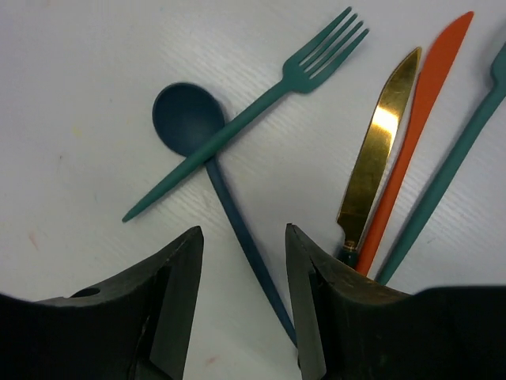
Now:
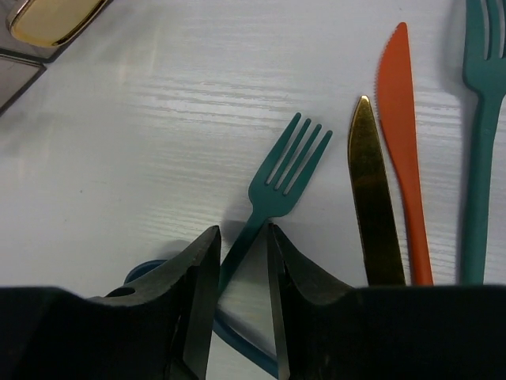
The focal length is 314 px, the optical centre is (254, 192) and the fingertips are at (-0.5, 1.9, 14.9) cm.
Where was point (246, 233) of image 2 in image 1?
[265, 95]
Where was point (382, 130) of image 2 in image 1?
[417, 80]
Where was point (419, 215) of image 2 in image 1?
[408, 155]
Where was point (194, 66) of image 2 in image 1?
out of view
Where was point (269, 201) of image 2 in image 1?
[296, 78]
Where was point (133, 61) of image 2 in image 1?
out of view
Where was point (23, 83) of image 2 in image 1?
out of view
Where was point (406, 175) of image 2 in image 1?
[415, 121]
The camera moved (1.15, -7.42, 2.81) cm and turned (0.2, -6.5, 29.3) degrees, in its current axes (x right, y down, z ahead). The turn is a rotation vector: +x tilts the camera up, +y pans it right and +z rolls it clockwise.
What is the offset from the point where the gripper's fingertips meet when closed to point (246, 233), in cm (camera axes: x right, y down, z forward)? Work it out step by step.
Match in image 1: (265, 95)
Lens distortion: small
With the camera's turn undone = (265, 95) rotated by (-0.2, 6.5, -29.3) degrees = (250, 94)
Shift in y = 94 - 233 = -139 px
Pixels from centre = 94 - 192 = -98 px
Depth = (focal length · move down - pixels from centre · move ahead) / shift = (314 · (-7.42) - (-98) · 2.81) / (-139) = (-2329.88 - (-275.38)) / (-139) = -2054.5 / (-139) = 14.8 cm
Right of the camera = (x - centre x) · depth / focal length = (246 - 254) · 14.8 / 314 = -0.4 cm
Down from the camera = (y - centre y) · depth / focal length = (233 - 192) · 14.8 / 314 = 1.9 cm
Offset = (right, down, depth) - fingertips = (-0.4, 1.9, 14.8) - (-0.5, 1.9, 14.9) = (0.1, 0.0, -0.1) cm
Would closing now pinch that exact spot? yes
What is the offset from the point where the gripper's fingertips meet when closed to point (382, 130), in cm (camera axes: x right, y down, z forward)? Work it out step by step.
Match in image 1: (417, 80)
Lens distortion: small
With the camera's turn undone = (417, 80) rotated by (-0.2, 6.5, -29.3) degrees = (381, -3)
Shift in y = -3 - 130 = -133 px
Pixels from centre = -3 - 192 = -195 px
Depth = (focal length · move down - pixels from centre · move ahead) / shift = (314 · (-7.42) - (-195) · 2.81) / (-133) = (-2329.88 - (-547.95)) / (-133) = -1781.93 / (-133) = 13.4 cm
Right of the camera = (x - centre x) · depth / focal length = (382 - 254) · 13.4 / 314 = 5.5 cm
Down from the camera = (y - centre y) · depth / focal length = (130 - 192) · 13.4 / 314 = -2.6 cm
Offset = (right, down, depth) - fingertips = (5.5, -2.6, 13.4) - (-0.5, 1.9, 14.9) = (6.0, -4.5, -1.5) cm
Would closing now pinch that exact spot? no
